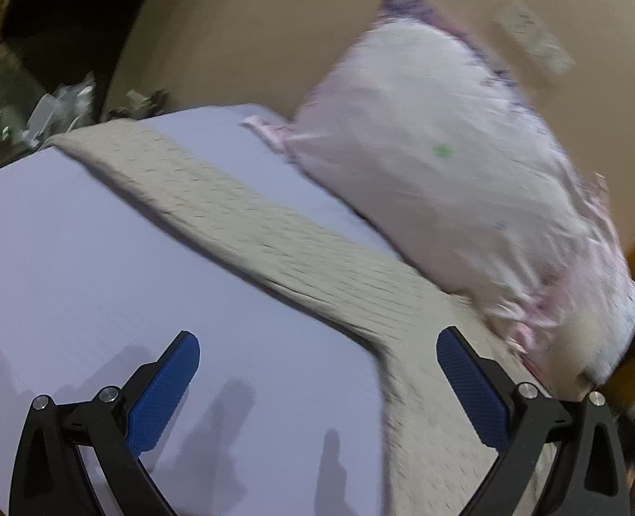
Question: What's the depth of point (x=287, y=305) in this frame, in m?
Answer: It's roughly 0.210 meters from the lens.

Question: What's the depth of point (x=96, y=248) in this frame, in m?
Answer: It's roughly 0.143 meters from the lens.

Question: What's the depth of point (x=444, y=298) in this frame, in m?
Answer: It's roughly 0.382 meters from the lens.

